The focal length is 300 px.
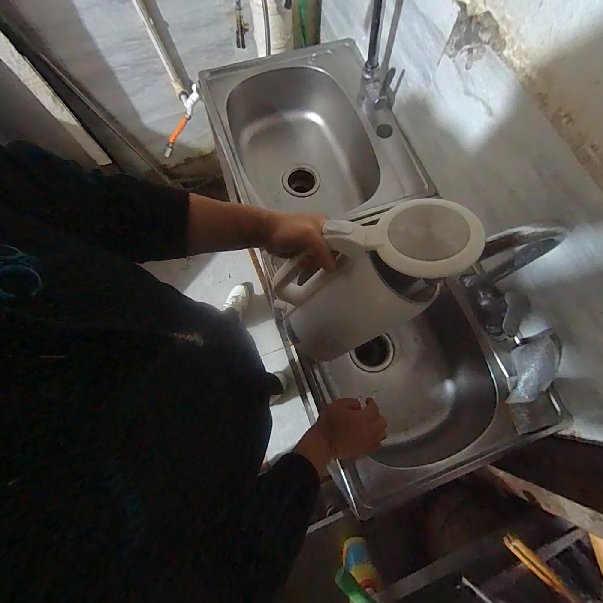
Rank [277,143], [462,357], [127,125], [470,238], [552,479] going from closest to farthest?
[470,238], [552,479], [462,357], [277,143], [127,125]

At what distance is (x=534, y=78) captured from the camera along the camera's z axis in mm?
415

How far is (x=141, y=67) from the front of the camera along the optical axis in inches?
37.95

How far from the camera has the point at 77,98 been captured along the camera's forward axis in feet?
3.062

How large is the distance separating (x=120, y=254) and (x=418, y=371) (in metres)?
0.677

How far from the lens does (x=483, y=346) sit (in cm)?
59.1

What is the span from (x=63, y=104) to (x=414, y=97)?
99.4 cm

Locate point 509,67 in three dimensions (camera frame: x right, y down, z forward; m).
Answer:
(0.300, -0.337, 0.430)

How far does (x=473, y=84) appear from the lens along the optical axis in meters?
0.490

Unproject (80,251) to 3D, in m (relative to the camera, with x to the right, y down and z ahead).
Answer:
(-0.250, -0.057, 0.338)

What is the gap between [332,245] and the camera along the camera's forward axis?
37.9 centimetres

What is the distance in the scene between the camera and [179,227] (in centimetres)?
36.0

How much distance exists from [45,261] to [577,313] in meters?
0.728

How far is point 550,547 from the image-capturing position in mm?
448

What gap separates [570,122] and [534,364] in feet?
1.164

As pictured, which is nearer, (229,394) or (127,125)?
(229,394)

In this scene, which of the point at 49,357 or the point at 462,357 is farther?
the point at 462,357

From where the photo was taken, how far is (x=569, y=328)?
1.591 ft

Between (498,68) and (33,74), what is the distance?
3.544ft

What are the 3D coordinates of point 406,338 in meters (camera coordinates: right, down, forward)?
(0.281, 0.098, 0.794)

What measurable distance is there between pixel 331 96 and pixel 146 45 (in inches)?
23.44

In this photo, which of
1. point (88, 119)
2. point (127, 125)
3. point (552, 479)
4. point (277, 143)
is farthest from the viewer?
point (127, 125)
